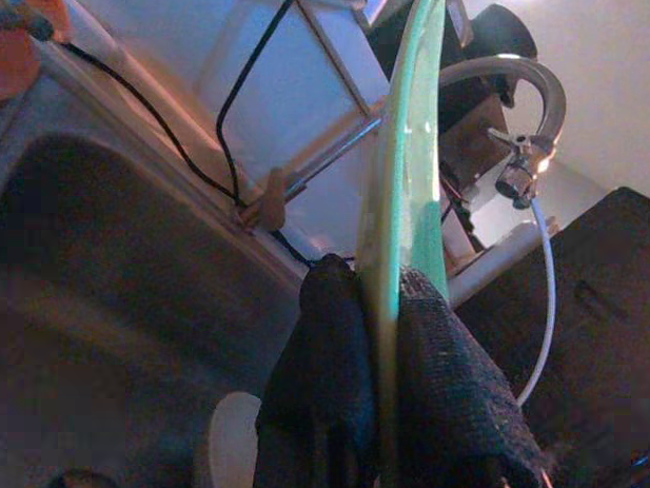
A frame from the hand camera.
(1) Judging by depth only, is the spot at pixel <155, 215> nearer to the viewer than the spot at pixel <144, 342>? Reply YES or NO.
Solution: YES.
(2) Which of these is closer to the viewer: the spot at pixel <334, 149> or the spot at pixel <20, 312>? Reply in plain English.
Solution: The spot at pixel <20, 312> is closest.
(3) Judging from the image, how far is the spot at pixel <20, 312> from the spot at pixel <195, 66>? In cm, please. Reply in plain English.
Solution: Around 29 cm, point to point.
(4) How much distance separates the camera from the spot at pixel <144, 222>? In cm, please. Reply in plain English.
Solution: The depth is 42 cm.
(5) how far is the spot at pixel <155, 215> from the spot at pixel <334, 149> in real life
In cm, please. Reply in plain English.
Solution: Straight line: 21 cm.
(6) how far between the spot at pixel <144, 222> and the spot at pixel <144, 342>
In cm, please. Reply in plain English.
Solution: Somewhere around 15 cm.
